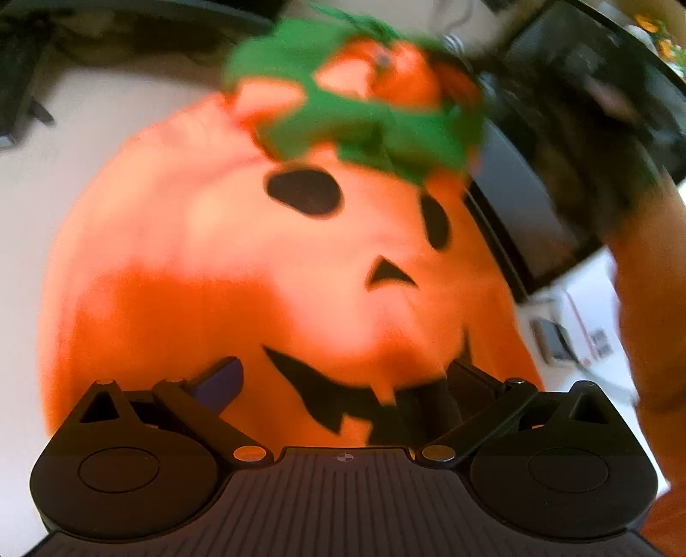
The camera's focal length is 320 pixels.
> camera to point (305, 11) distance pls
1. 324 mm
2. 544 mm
1. 324 mm
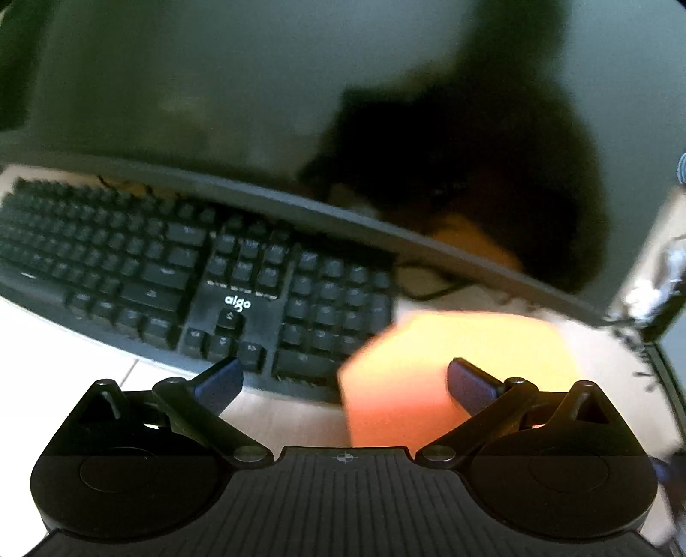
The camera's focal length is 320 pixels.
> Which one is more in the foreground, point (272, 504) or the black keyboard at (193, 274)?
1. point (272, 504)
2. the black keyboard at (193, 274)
1. point (272, 504)
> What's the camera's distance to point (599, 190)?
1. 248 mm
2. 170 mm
2. 170 mm
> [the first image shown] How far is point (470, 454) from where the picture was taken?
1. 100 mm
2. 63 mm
2. 63 mm
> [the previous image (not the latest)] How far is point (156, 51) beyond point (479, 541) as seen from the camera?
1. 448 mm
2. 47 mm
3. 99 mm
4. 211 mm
4. 211 mm
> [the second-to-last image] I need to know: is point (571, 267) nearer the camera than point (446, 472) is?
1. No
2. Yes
1. No
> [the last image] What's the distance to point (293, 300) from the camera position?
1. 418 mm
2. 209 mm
2. 209 mm
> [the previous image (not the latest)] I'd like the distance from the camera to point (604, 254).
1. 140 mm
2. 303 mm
2. 303 mm
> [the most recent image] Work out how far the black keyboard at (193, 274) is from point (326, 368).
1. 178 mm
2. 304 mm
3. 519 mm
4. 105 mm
4. 105 mm
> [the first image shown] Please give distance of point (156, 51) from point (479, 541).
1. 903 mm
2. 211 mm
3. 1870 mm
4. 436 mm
4. 436 mm
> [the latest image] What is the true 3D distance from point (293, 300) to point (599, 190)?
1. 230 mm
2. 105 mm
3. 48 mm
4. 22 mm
1. 230 mm
